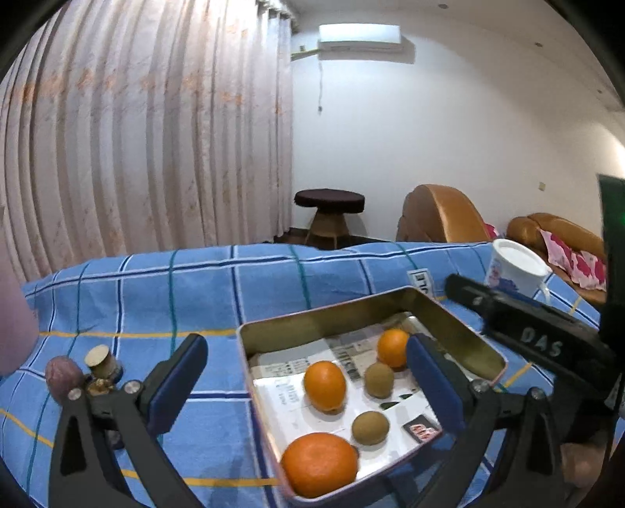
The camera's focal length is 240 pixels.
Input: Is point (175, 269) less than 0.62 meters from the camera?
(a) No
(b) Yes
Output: b
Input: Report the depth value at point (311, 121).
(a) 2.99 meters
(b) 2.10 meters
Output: b
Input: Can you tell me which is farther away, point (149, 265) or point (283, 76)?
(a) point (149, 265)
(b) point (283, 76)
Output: b
